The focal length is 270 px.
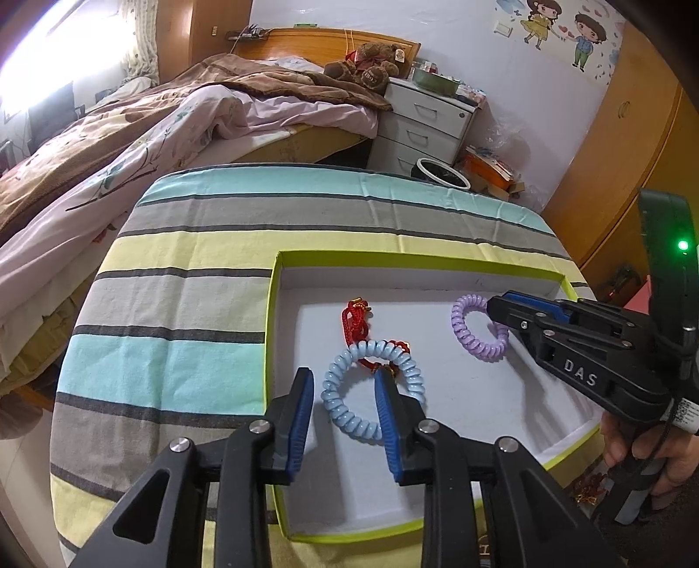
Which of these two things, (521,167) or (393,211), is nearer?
(393,211)

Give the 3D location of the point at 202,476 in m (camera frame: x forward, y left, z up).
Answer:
(0.061, 0.044, -0.052)

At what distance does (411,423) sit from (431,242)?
0.20 m

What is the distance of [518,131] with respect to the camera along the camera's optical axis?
3.374 feet

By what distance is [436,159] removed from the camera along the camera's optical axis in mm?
1045

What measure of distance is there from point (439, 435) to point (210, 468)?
0.07 meters

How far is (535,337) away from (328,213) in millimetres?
196

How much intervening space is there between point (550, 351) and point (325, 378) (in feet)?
0.41

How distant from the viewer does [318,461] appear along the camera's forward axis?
11.8 centimetres

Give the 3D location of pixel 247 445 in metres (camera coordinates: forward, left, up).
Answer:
(0.069, 0.030, -0.041)

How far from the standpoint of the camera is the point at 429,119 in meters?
0.91

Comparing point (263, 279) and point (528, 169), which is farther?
point (528, 169)

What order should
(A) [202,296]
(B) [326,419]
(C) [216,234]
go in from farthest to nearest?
(C) [216,234] → (A) [202,296] → (B) [326,419]

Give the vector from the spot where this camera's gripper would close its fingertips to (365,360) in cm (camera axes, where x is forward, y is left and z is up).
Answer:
(1.9, -1.1, 0.4)

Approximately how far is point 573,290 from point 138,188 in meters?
0.67

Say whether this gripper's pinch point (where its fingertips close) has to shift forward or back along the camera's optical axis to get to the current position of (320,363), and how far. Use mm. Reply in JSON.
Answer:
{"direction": "forward", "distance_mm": 20}

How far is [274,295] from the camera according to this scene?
0.470ft

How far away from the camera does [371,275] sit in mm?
179

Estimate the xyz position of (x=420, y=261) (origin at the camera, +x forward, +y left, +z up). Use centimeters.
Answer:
(17.8, -5.1, 3.1)

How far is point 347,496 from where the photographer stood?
109mm

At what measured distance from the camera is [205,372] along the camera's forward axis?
133 mm

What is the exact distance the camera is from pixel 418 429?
0.08 m

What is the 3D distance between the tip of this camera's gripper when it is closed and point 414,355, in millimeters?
55

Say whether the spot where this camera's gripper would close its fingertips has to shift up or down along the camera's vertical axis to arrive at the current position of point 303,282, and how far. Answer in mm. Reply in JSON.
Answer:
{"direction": "up", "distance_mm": 50}

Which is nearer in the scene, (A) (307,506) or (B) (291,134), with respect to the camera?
(A) (307,506)

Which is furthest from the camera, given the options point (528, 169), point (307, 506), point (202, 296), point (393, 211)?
point (528, 169)

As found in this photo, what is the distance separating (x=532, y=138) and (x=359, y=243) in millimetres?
1572
